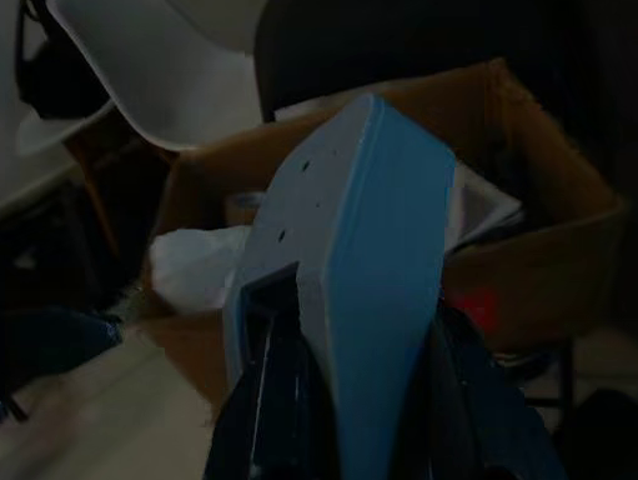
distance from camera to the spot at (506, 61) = 24.8 inches
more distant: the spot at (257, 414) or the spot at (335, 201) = the spot at (335, 201)
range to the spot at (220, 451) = 2.6 inches
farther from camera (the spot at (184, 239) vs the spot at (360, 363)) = the spot at (184, 239)
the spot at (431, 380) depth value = 3.2 inches
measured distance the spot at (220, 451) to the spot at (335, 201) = 1.7 inches
